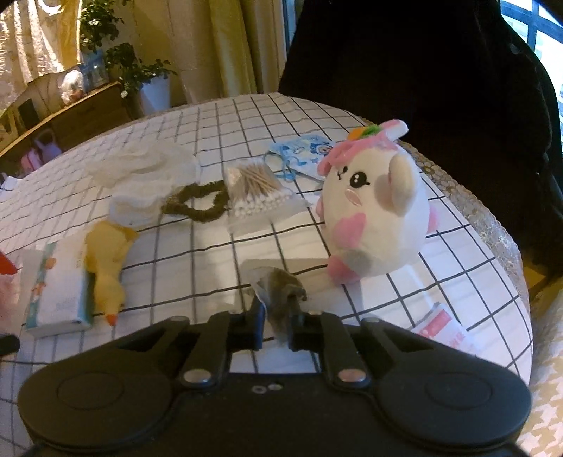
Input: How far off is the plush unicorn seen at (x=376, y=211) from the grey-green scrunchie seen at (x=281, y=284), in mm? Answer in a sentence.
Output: The grey-green scrunchie seen at (x=281, y=284) and the plush unicorn seen at (x=376, y=211) sit about 68 mm from each other.
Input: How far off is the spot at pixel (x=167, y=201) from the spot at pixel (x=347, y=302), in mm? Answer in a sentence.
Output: The spot at pixel (x=347, y=302) and the spot at pixel (x=167, y=201) sit about 202 mm from each other.
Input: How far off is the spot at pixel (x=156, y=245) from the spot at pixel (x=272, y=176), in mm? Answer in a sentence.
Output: The spot at pixel (x=272, y=176) and the spot at pixel (x=156, y=245) sit about 132 mm from each other.
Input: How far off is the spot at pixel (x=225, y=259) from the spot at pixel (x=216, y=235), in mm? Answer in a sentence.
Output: The spot at pixel (x=216, y=235) and the spot at pixel (x=225, y=259) sit about 31 mm from each other.
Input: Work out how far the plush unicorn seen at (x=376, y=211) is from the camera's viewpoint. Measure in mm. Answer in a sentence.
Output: Looking through the camera, the plush unicorn seen at (x=376, y=211) is about 143 mm away.
